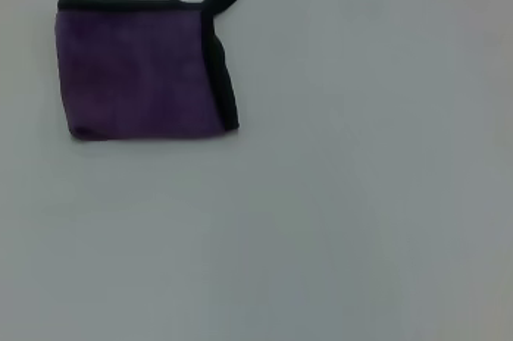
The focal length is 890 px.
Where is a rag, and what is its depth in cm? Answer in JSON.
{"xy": [146, 69], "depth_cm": 59.6}
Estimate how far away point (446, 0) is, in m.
0.649
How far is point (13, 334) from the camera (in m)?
0.507
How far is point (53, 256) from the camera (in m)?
0.533
